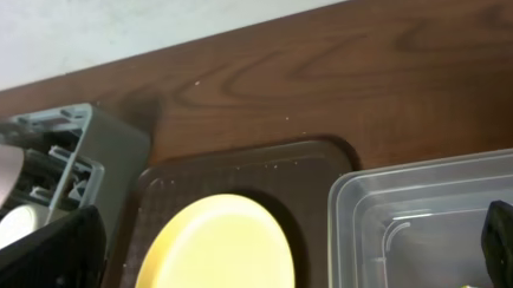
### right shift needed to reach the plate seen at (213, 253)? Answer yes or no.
no

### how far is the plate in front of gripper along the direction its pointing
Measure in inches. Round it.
approximately 9 in

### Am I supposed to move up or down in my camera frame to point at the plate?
down

